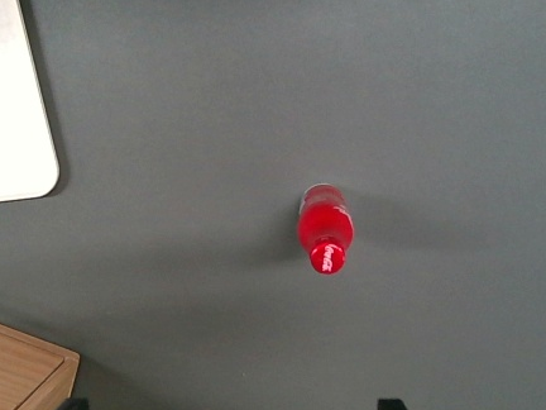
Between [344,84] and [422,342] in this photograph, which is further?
[422,342]

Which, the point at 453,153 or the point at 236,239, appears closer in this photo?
the point at 453,153

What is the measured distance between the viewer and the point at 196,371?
2.050 feet

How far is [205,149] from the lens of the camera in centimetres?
56.2

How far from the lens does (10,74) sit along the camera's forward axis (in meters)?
0.556

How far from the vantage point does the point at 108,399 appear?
2.109 ft

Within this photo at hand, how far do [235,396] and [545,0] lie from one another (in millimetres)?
574

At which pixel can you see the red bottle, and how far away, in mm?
[327,229], 410 mm

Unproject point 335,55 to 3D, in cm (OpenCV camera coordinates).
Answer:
(6.6, -15.9, 53.2)

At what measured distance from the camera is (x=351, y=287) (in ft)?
1.925

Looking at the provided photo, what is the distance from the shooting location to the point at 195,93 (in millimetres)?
549

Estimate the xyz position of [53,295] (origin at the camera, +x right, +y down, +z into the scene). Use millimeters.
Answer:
(-284, 117, 615)

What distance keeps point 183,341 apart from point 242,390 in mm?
102

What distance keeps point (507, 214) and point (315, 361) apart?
288mm

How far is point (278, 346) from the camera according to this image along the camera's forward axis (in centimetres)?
61.0

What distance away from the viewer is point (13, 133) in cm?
56.9

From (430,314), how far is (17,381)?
1.628 feet
